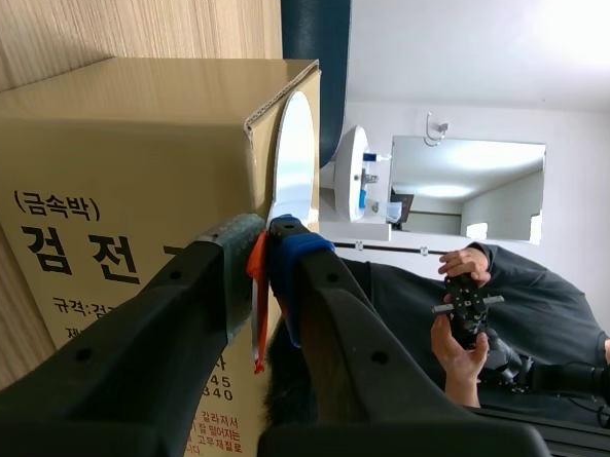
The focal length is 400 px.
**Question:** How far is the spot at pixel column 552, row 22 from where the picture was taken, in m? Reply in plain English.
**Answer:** In camera coordinates, the spot at pixel column 552, row 22 has a depth of 1.59 m.

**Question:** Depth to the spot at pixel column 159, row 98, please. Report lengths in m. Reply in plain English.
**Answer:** Measured from the camera, the spot at pixel column 159, row 98 is 0.13 m away.

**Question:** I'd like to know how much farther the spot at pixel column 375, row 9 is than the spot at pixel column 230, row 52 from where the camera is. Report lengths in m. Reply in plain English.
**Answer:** The difference in camera distance, the spot at pixel column 375, row 9 minus the spot at pixel column 230, row 52, is 1.33 m.

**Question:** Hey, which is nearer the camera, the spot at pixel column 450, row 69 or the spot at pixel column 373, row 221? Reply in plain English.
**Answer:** Comparing the spot at pixel column 450, row 69 with the spot at pixel column 373, row 221, the nearer to the camera is the spot at pixel column 450, row 69.

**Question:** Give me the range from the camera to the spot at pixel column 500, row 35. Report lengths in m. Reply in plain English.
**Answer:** The estimated depth of the spot at pixel column 500, row 35 from the camera is 1.72 m.

